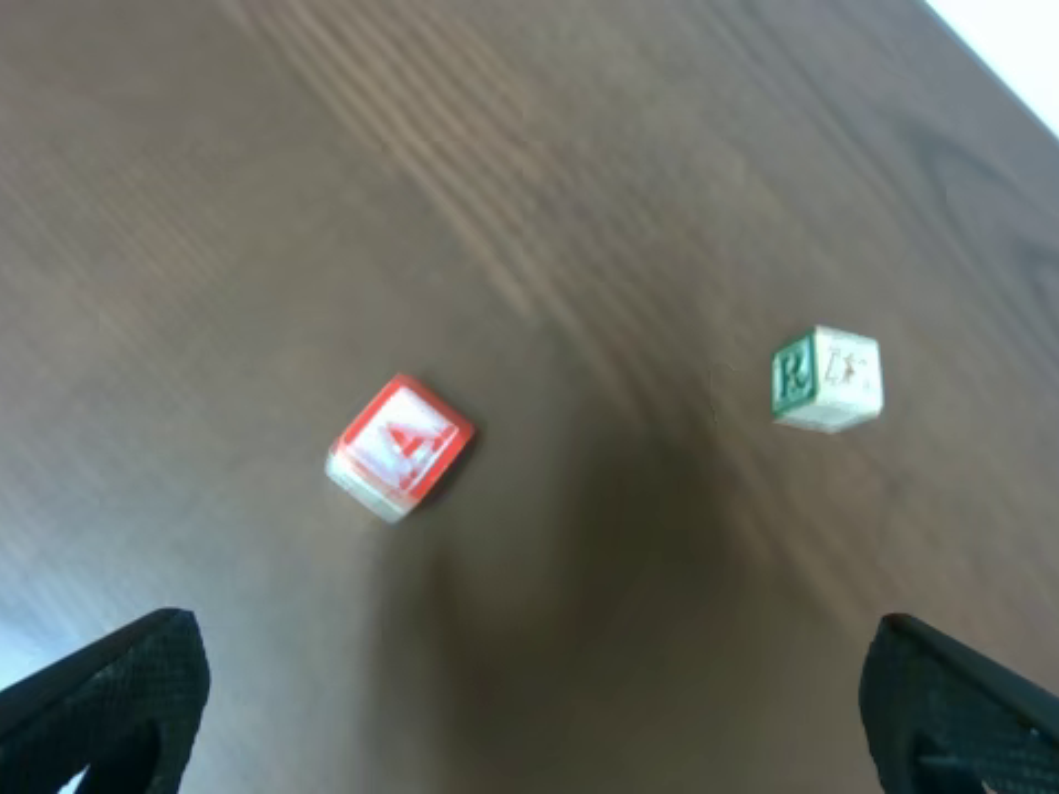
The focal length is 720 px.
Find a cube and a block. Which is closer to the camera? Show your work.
Cube: at (828, 398), depth ≈ 27.7 cm
Block: at (398, 448), depth ≈ 21.6 cm
Compare the depths: 21.6 < 27.7
Closer to the camera: block
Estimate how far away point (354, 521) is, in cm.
23.4
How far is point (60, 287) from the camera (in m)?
0.227
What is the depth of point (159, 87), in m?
0.260
